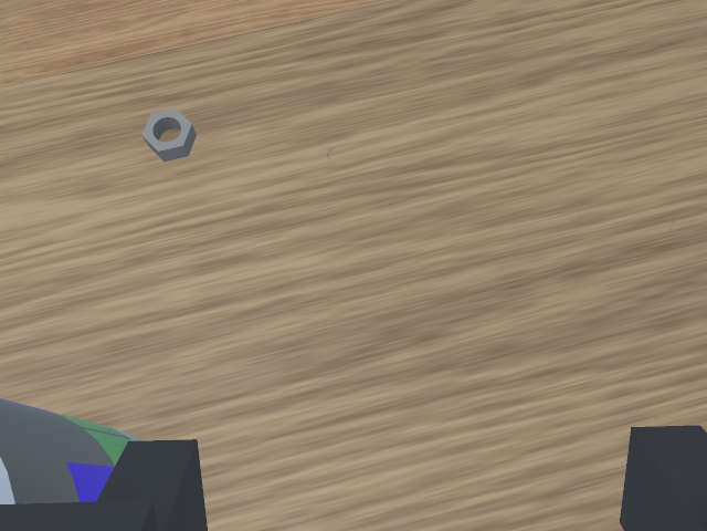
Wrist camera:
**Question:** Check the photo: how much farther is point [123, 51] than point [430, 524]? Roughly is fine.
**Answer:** 1089 millimetres

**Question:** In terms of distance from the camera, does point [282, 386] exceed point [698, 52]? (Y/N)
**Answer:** N

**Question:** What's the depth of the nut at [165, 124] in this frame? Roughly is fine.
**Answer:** 255 millimetres

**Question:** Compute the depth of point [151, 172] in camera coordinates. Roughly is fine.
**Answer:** 253 millimetres

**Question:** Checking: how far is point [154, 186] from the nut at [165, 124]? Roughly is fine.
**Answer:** 24 millimetres

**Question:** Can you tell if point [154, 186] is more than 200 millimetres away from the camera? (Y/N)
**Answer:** Y

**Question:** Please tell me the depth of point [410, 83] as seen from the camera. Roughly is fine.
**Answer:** 265 millimetres

